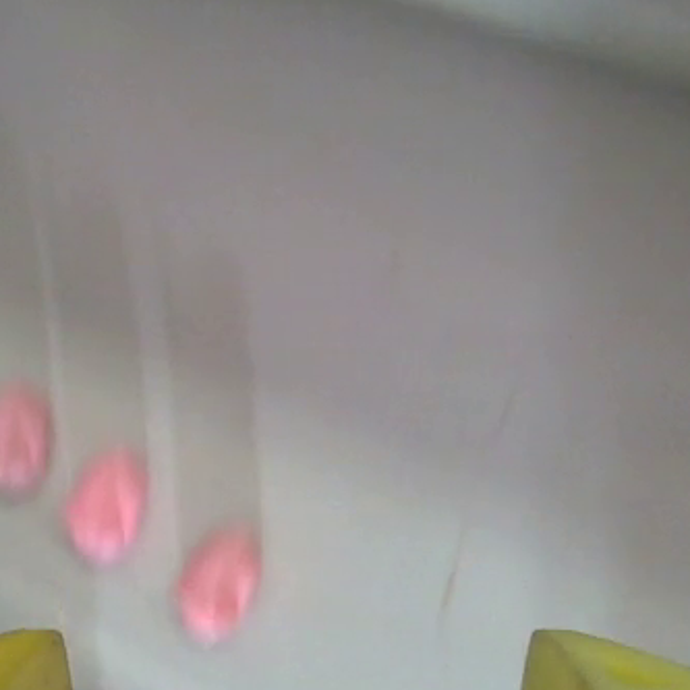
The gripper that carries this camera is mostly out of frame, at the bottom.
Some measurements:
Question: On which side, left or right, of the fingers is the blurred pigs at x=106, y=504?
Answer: Easy: left.

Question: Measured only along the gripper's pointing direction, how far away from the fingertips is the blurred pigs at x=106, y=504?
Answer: Estimated 22.0 centimeters.

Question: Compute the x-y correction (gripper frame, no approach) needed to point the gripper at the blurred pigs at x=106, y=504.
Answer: It's 8.1 centimeters left and 13.3 centimeters down.

